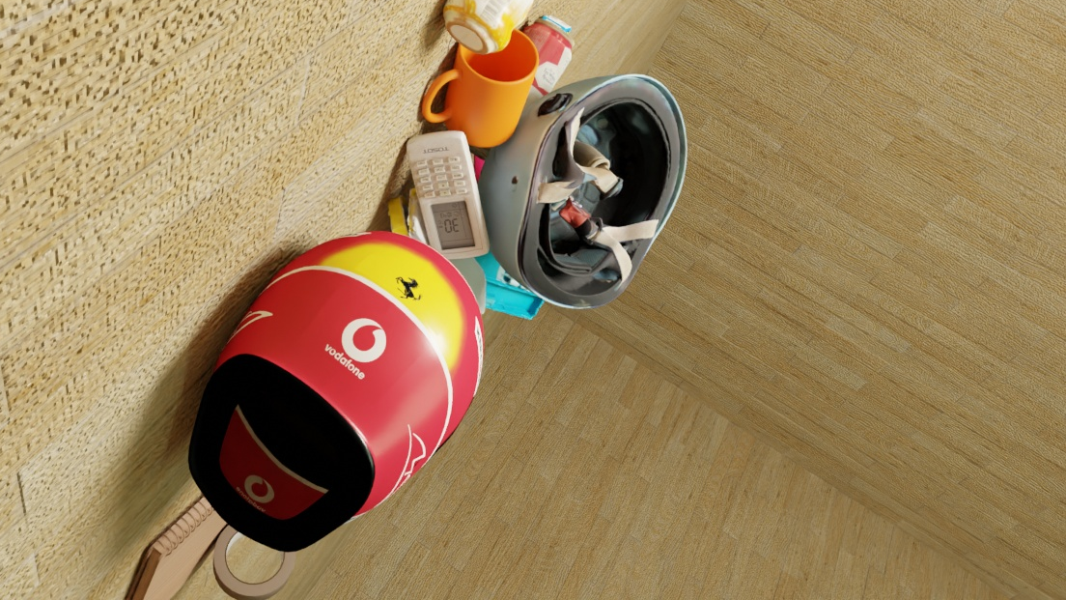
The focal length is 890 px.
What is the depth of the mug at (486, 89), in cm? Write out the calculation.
Edge pixels: (529, 39), (469, 145)
Physical size ~ 11.9 cm
Size in pixels = sqrt((529 - 469)**2 + (145 - 39)**2) = 122 px
Depth = focal length * physical size / size in pixels = 890 * 11.9 / 122 = 86.8 cm
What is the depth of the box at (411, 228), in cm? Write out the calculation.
Edge pixels: (389, 200), (485, 308)
Physical size ~ 16.3 cm
Size in pixels = sqrt((485 - 389)**2 + (308 - 200)**2) = 144 px
Depth = focal length * physical size / size in pixels = 890 * 16.3 / 144 = 100.7 cm
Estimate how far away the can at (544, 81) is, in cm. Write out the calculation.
Edge pixels: (546, 15), (482, 164)
Physical size ~ 19.0 cm
Size in pixels = sqrt((546 - 482)**2 + (164 - 15)**2) = 162 px
Depth = focal length * physical size / size in pixels = 890 * 19.0 / 162 = 104.4 cm
